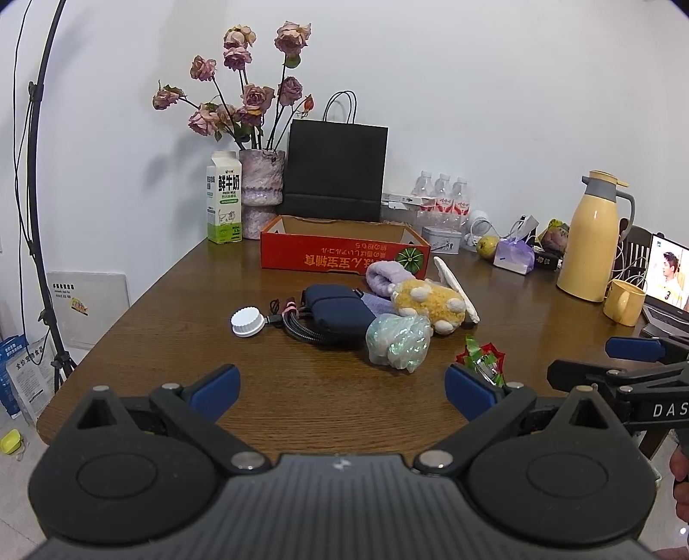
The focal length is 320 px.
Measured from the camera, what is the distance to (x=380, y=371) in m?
0.332

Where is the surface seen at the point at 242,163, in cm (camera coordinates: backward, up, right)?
(-74.7, 31.4, -25.4)

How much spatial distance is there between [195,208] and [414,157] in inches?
26.68

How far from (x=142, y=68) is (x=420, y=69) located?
876mm

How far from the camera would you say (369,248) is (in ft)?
1.948

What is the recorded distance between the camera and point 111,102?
0.705 meters

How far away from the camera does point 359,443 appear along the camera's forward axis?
23.6 centimetres

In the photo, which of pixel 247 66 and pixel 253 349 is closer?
pixel 253 349

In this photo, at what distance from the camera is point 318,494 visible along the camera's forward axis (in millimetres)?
49

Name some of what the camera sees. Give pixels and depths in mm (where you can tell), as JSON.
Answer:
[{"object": "white cap", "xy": [247, 321], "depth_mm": 365}, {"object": "coiled cable", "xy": [297, 325]}, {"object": "dark blue pouch", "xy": [338, 310], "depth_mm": 366}]

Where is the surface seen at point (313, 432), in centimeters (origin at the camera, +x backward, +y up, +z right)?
(-24.4, -11.8, -2.4)

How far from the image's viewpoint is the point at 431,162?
0.903 metres

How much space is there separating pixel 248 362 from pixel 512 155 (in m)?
1.037

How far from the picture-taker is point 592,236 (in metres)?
0.569

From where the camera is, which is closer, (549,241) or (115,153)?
(115,153)

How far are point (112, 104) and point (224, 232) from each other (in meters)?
0.639

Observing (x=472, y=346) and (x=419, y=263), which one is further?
(x=419, y=263)

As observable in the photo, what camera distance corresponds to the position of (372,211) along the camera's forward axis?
2.709 ft
